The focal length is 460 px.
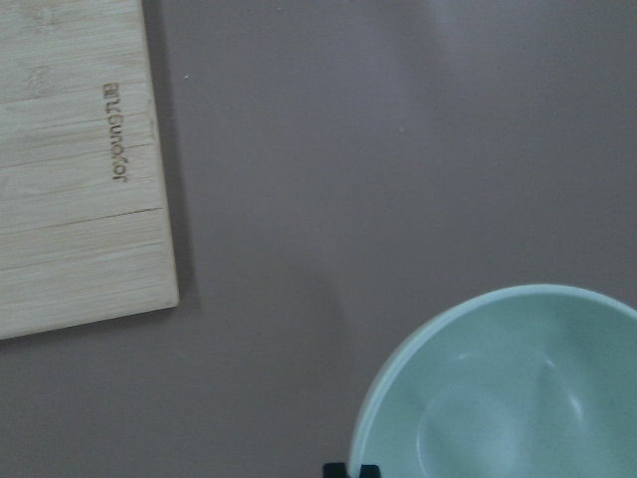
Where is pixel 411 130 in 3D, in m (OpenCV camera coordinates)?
(0.068, -0.082, 0.341)

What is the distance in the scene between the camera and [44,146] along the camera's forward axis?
0.302 metres

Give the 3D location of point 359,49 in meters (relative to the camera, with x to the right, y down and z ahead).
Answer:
(0.031, -0.145, 0.348)

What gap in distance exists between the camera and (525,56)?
35.8 centimetres

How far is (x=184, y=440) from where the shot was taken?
293mm

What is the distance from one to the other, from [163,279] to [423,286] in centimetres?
17.4

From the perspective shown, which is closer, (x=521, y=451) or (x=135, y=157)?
(x=521, y=451)

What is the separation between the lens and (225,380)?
0.990 ft

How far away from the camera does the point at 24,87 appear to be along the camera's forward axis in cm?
30.8

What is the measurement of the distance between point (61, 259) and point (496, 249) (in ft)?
0.956

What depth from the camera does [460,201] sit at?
1.098ft

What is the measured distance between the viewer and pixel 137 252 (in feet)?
0.968

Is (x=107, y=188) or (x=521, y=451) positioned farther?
(x=107, y=188)

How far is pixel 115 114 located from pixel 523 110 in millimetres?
294

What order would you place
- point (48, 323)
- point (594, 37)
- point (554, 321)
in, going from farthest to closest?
point (594, 37), point (48, 323), point (554, 321)

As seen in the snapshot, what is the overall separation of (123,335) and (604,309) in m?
0.270

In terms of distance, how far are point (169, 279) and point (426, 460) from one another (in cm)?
18.3

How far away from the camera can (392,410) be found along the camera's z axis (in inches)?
7.74

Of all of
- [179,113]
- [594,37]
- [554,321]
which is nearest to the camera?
[554,321]

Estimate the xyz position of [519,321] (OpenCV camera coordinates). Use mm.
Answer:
(85, 34, 198)

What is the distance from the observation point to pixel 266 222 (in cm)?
32.1

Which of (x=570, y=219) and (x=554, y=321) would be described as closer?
(x=554, y=321)
